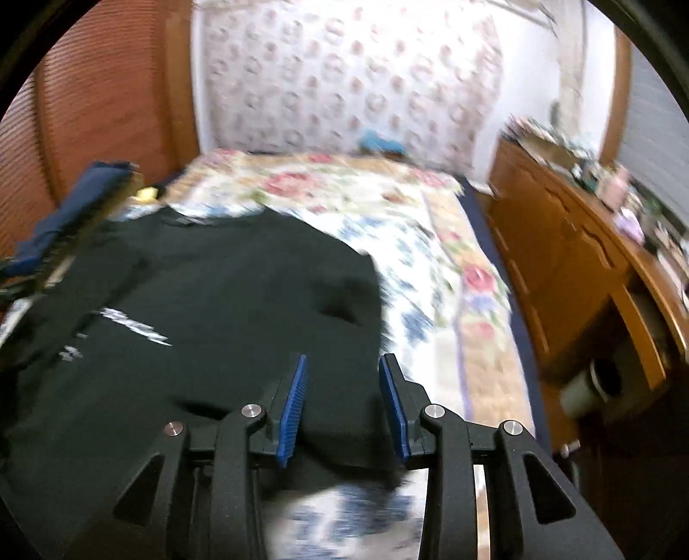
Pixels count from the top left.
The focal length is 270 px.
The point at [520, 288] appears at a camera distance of 110 cm.
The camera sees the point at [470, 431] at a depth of 7 cm.
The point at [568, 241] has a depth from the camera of 74 cm.
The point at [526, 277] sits 106 cm from the camera.
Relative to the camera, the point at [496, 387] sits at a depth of 36 cm.
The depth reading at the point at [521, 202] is 113 cm.
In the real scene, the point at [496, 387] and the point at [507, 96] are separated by 178 cm, point to point.
